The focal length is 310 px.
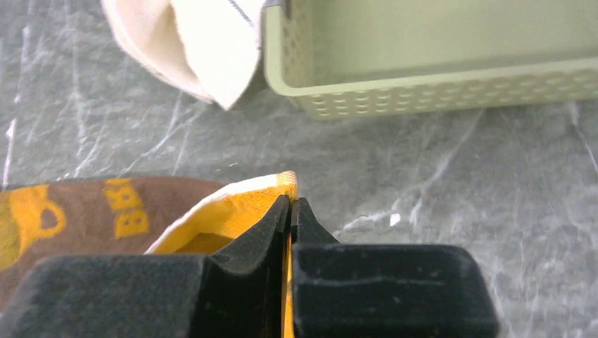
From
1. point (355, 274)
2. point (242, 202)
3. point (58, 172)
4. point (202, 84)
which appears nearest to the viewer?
point (355, 274)

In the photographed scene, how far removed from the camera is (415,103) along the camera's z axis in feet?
0.741

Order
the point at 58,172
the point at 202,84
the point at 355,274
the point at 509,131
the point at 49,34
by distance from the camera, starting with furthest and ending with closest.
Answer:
the point at 49,34, the point at 58,172, the point at 202,84, the point at 509,131, the point at 355,274

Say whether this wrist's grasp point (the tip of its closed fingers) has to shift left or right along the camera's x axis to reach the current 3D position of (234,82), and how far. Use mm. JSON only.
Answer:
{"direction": "left", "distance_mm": 53}

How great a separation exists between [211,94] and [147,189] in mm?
104

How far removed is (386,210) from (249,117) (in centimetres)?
14.7

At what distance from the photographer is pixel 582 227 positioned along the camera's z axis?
0.219 m

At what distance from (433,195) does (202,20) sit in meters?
0.245

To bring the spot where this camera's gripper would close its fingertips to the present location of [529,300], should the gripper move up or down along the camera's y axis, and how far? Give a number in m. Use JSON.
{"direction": "down", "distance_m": 0.077}

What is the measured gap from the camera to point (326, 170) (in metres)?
0.262

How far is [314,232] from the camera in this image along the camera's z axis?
0.316 ft

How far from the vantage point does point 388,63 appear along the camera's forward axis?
26.4 cm

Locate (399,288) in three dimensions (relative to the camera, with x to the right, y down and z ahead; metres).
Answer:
(0.010, 0.013, 0.032)

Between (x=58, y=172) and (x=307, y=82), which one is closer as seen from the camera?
(x=307, y=82)

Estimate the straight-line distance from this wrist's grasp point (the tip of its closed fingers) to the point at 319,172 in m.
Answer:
0.116

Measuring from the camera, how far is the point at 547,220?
0.224m

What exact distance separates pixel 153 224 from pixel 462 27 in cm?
32.0

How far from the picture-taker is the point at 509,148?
237mm

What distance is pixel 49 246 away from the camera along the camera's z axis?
0.972 feet

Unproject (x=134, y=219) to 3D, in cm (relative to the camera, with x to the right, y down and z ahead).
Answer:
(-15.6, 4.8, 27.9)

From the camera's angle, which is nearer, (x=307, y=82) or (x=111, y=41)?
(x=307, y=82)

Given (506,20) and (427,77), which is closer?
(427,77)

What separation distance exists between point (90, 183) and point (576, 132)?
16.71 inches

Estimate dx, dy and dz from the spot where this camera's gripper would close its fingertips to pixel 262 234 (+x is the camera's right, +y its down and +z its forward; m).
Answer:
(-0.007, 0.002, -0.054)

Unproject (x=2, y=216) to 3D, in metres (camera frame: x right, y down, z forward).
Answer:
(-0.303, 0.049, 0.304)

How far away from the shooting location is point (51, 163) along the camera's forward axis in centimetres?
31.9

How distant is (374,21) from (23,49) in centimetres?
39.8
